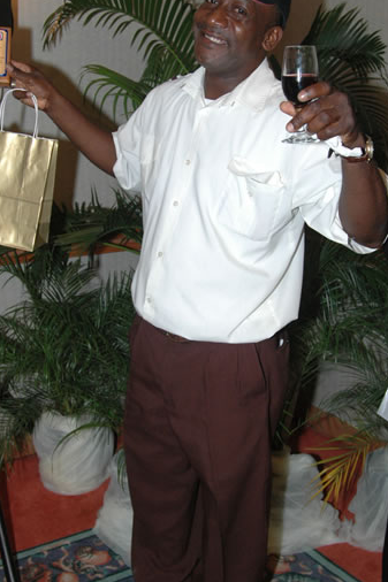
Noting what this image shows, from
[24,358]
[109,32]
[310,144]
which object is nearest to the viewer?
[310,144]

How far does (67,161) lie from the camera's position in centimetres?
272

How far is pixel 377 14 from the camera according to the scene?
265 cm

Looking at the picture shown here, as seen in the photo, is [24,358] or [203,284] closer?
[203,284]

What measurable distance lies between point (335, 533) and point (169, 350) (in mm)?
1154

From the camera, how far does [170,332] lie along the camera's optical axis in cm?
159

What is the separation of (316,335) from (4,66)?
1258 millimetres

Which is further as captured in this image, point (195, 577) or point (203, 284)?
point (195, 577)

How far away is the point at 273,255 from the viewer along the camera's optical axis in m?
1.52

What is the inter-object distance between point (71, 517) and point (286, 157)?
63.7 inches

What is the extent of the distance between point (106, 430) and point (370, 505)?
98 cm

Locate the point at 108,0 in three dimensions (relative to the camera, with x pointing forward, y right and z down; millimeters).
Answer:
(2104, -267, -912)

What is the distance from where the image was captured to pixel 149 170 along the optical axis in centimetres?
166

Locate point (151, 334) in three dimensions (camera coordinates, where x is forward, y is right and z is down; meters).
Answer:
(1.65, -0.10, 0.10)

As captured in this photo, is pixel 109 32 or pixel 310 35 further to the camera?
pixel 109 32

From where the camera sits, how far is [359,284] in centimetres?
211

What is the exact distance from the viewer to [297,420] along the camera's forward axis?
305cm

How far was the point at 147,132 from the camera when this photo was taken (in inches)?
66.0

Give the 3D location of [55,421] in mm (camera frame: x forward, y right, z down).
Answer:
(2477, -503, 475)

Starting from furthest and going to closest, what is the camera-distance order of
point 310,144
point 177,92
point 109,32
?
point 109,32, point 177,92, point 310,144

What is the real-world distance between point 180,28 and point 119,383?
3.92 ft

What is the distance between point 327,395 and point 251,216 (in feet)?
5.99

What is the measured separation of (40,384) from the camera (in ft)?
8.09
